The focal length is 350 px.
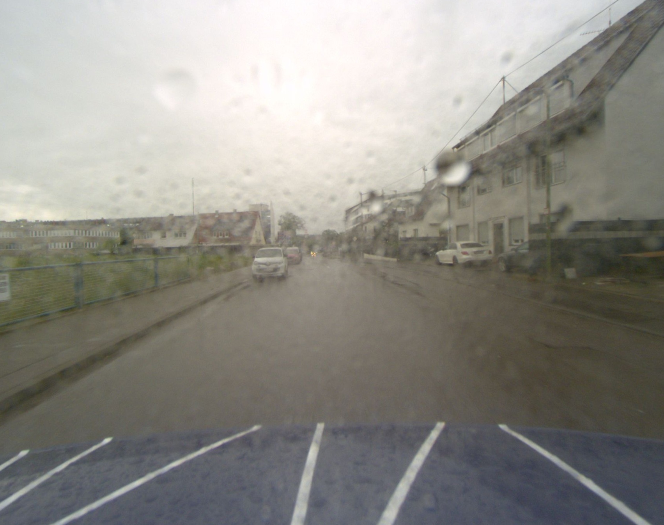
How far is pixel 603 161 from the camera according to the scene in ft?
44.9

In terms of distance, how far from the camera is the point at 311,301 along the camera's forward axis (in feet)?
34.2

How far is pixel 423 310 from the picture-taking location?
8760 millimetres

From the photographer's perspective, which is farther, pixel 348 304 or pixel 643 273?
pixel 643 273

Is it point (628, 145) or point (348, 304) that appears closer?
point (348, 304)

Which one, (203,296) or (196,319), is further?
(203,296)

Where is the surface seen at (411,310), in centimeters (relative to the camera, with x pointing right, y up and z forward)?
(191, -114, 882)

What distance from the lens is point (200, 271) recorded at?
59.8 ft

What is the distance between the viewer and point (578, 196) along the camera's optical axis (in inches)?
592

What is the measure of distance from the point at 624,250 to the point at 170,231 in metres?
68.5

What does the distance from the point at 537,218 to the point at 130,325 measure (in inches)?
717

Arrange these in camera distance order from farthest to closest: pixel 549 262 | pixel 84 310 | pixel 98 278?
pixel 549 262
pixel 98 278
pixel 84 310

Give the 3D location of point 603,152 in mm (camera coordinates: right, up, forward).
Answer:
(10301, 4236, 13684)

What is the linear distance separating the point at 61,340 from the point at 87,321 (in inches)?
68.1

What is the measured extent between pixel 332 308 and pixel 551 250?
7487 mm

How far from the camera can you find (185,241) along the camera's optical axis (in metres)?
66.3

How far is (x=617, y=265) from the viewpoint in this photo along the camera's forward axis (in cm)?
1158

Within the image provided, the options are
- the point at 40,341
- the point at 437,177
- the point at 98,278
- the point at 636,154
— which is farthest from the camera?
the point at 437,177

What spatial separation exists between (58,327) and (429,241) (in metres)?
27.9

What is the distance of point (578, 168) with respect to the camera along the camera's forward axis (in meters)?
15.0

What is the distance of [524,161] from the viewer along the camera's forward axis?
61.2ft

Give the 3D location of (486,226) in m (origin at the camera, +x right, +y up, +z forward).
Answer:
(9.97, 2.41, 23.39)

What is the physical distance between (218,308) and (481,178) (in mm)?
20275
